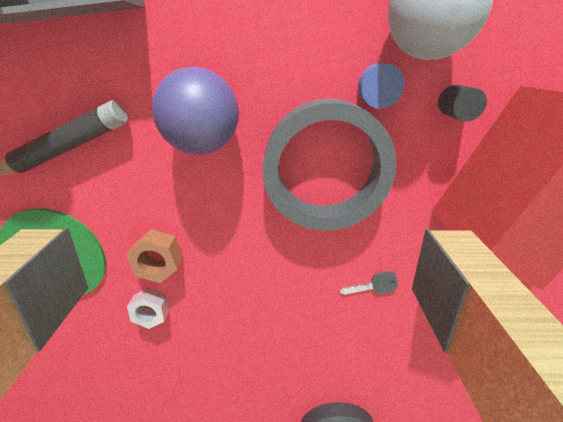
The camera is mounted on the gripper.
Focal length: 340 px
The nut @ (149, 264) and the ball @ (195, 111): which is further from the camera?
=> The nut
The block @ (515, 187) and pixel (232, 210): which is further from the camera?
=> Pixel (232, 210)
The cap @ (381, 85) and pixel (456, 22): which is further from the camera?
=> The cap @ (381, 85)
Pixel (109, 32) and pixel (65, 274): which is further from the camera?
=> Pixel (109, 32)
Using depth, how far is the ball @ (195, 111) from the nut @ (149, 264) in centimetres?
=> Roughly 16.4 centimeters
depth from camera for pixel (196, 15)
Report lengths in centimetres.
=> Roughly 23.0 centimeters
